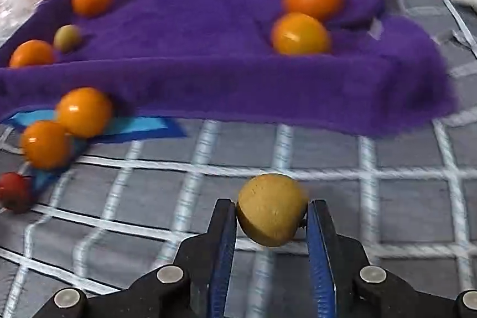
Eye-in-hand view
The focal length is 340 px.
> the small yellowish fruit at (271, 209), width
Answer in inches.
1.0 inches
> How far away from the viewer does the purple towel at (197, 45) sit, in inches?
9.6 inches
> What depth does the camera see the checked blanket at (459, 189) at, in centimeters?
14.2 centimeters
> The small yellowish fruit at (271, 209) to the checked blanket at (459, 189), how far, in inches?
3.7 inches
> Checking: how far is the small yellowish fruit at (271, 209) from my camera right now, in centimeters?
11.6 centimeters
